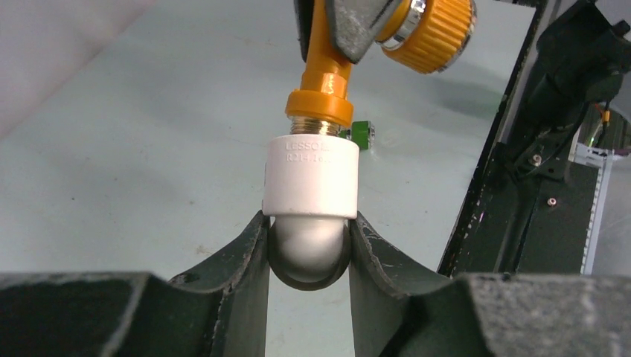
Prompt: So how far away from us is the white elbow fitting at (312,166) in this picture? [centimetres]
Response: Its depth is about 11.2 centimetres.

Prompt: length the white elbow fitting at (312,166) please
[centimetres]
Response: Looks like 5.4 centimetres.

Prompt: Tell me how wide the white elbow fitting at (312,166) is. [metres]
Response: About 0.035 metres across.

